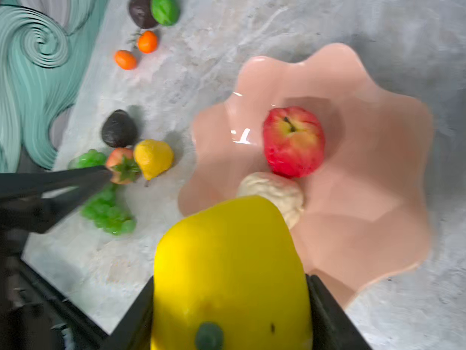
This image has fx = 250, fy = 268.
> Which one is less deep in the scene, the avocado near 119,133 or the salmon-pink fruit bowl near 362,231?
salmon-pink fruit bowl
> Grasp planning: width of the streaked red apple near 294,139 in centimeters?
5.7
